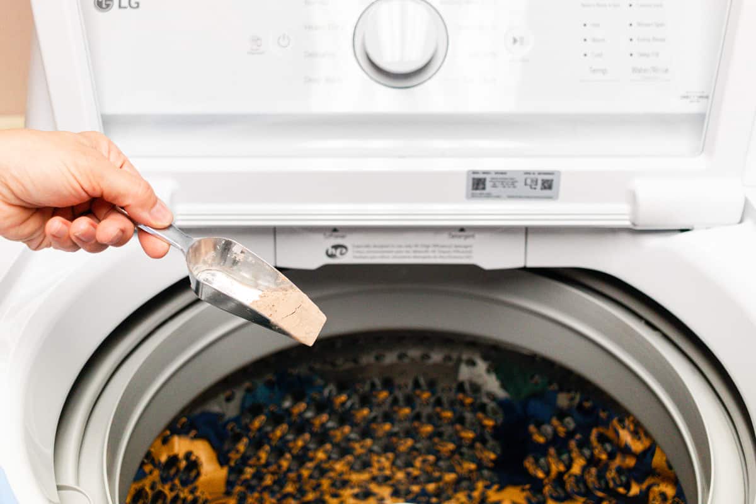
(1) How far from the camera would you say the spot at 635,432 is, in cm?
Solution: 91.2 centimeters
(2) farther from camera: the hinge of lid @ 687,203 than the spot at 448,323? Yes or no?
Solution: no
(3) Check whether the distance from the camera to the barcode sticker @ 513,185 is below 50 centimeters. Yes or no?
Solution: no
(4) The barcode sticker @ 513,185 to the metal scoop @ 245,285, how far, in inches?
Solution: 9.9 inches
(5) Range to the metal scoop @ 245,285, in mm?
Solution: 781 millimeters
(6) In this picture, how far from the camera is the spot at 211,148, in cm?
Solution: 86.4 centimeters
